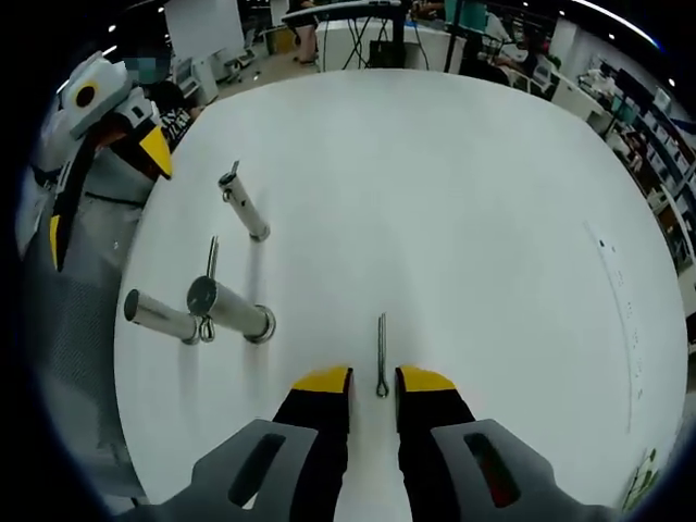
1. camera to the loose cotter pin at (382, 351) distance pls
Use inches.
Approx. 5.3 in
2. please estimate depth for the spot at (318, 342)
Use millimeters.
Approx. 138 mm
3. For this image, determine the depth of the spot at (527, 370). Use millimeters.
Approx. 123 mm
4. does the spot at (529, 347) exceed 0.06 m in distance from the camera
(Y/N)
Y
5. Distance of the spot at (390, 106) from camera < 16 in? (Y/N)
Y
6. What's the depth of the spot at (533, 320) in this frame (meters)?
Approx. 0.139 m
